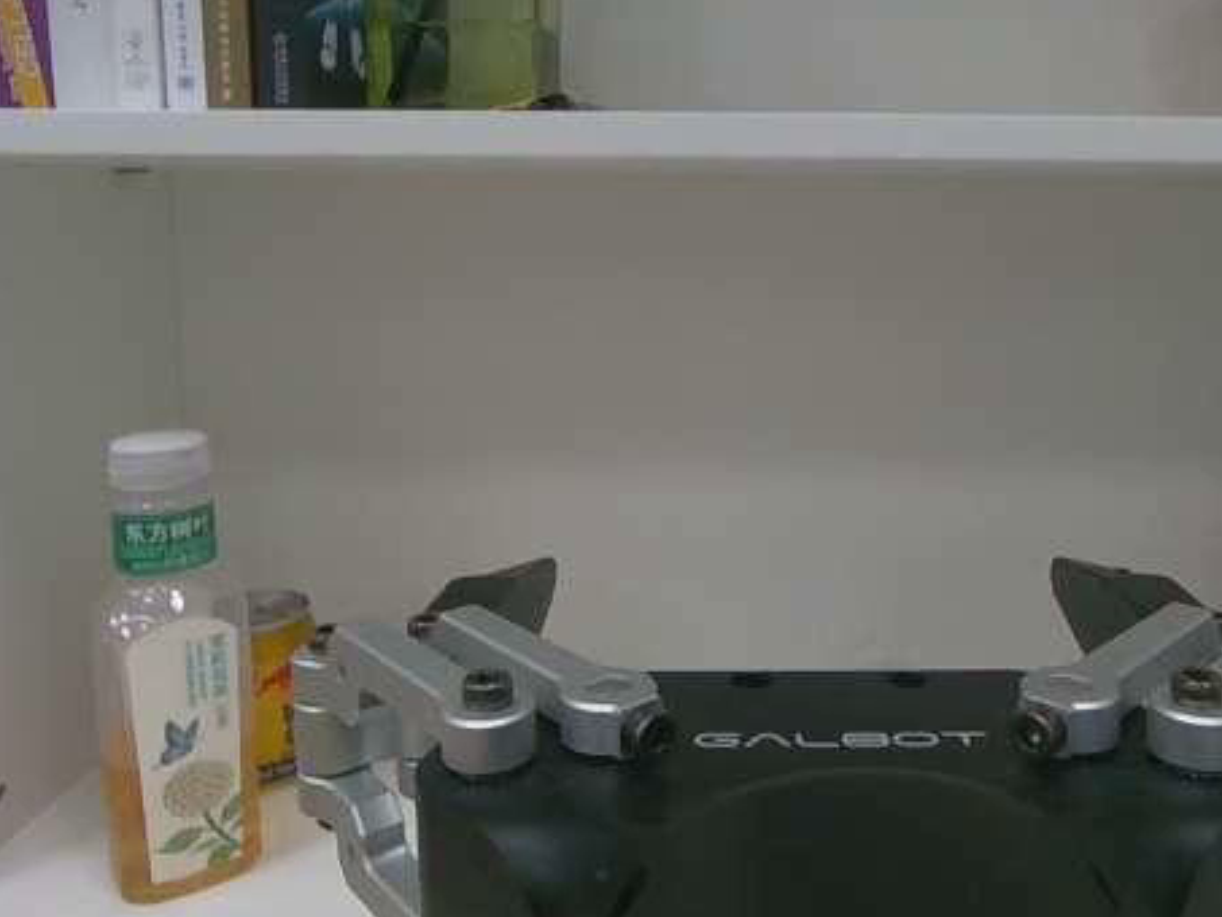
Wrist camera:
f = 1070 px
length the small bottle at [173, 624] please
Round it.
=> 21 centimetres, roughly.
Where along the depth axis is the small bottle at [173, 624], counting from the camera? Round it.
=> It's roughly 46 centimetres from the lens.
